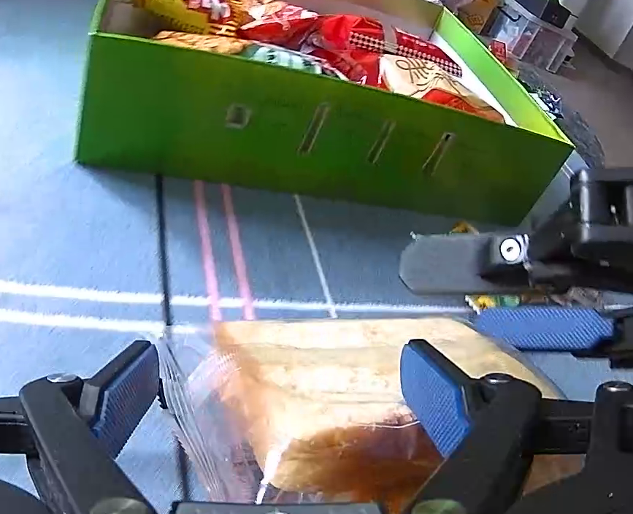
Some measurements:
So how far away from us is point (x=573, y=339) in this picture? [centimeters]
Approximately 19.7 centimeters.

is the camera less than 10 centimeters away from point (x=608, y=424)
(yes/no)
yes

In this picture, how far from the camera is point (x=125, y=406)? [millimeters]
Roughly 108 millimeters.

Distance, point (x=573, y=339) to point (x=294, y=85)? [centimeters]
15.8 centimeters or so.

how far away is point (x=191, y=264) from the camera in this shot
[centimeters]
About 22.0 centimeters from the camera.

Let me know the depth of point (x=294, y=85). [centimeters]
Somewhere near 23.1 centimeters.

